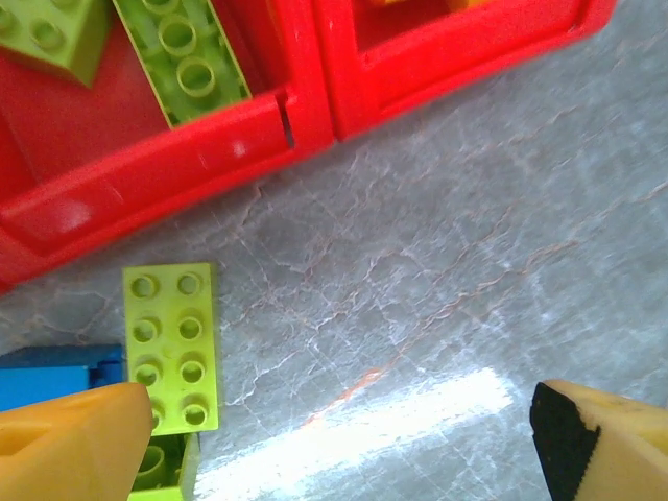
Input: vertically in the picture, does the lime green lego seen at 170,318 go down or up to reach the red tray seen at 392,56?
Output: up
Input: Using the lime green brick seen at 56,37 as the anchor, which vertical direction in the image is the blue lego seen at 36,373? Answer up or down.
Output: down
Input: State whether the red tray seen at 392,56 lies to the right or left of the lime green lego seen at 170,318 as seen in the image.
Output: right
